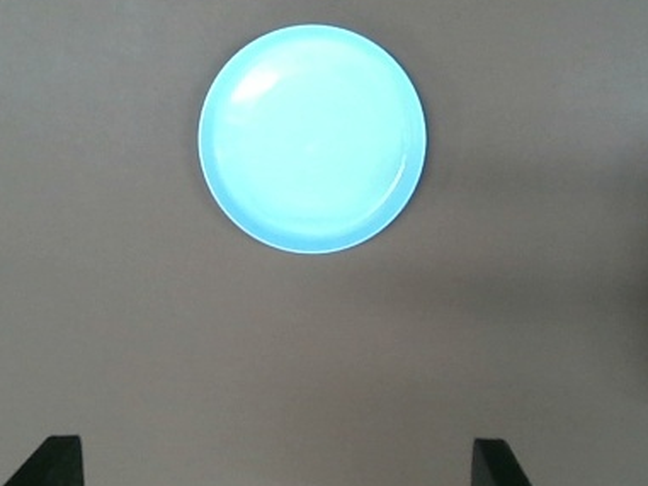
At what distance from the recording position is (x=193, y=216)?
568 mm

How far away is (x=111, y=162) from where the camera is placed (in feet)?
1.835

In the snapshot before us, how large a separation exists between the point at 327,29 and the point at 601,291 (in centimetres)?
32.5

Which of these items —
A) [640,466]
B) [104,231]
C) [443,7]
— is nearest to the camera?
[443,7]

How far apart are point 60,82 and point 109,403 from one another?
0.288 m

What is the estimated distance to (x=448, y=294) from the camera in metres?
0.579

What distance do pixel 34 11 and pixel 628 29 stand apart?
0.488m

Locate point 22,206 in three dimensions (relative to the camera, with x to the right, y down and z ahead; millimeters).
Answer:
(-261, -32, 568)

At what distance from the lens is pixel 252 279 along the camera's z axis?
22.76 inches

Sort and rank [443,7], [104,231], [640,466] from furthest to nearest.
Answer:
[640,466] > [104,231] > [443,7]

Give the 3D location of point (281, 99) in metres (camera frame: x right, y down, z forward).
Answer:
(-0.035, -0.119, 0.542)

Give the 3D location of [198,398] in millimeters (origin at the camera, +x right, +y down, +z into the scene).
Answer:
(-114, 141, 601)

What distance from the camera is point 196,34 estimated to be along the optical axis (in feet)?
1.764

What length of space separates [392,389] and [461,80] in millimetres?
277

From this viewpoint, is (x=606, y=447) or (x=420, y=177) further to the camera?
(x=606, y=447)

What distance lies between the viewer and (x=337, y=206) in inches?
22.08

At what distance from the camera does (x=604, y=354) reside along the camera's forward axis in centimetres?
58.8

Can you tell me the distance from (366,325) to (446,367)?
8.2 centimetres

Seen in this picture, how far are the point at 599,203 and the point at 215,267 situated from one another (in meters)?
0.335

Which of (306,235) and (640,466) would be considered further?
(640,466)

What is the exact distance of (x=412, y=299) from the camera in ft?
1.905

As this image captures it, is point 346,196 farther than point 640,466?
No

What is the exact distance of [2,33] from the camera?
539 millimetres
